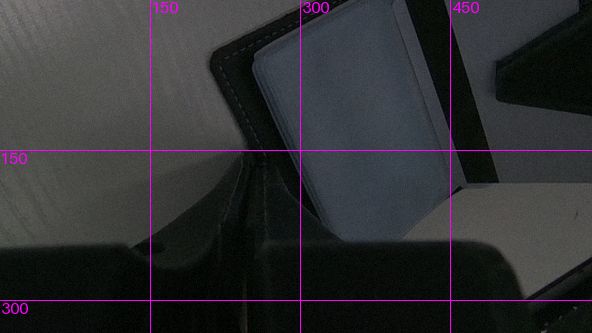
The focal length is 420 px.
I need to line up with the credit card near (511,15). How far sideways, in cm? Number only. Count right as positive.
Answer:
+8.4
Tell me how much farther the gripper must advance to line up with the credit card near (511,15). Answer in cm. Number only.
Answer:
3.0
